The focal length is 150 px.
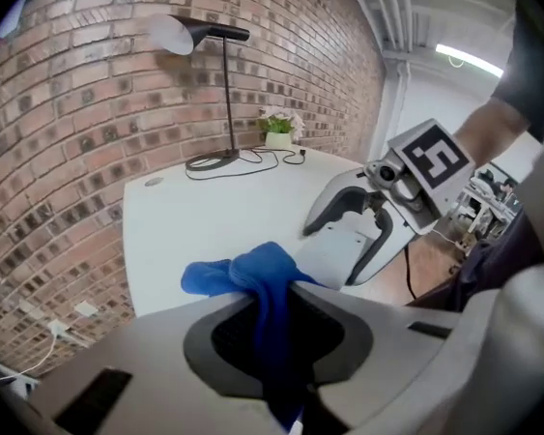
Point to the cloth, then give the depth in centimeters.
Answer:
(252, 271), 9.9 centimeters

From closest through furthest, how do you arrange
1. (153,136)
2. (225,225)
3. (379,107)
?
(225,225), (153,136), (379,107)

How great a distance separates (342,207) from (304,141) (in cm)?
90.8

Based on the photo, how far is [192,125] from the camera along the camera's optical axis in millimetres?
419

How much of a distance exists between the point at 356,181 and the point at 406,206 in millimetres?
66

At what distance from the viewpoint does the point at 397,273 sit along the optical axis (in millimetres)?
162

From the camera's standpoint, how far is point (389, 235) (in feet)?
0.42

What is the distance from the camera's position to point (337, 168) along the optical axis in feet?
1.58

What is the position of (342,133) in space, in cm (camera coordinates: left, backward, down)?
(-74.9, -132.5, -88.7)

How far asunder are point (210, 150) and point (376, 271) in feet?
2.02

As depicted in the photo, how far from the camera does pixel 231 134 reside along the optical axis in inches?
18.77

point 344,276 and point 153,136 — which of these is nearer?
point 344,276

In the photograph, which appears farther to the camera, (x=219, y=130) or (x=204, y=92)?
(x=219, y=130)

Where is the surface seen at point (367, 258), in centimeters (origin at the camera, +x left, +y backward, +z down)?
(-10.1, -13.5, 4.4)

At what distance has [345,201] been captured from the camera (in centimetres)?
18.4

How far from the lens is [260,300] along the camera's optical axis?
3.43 inches

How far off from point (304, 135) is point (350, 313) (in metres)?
1.05

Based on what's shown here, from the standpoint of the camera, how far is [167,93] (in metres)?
0.30
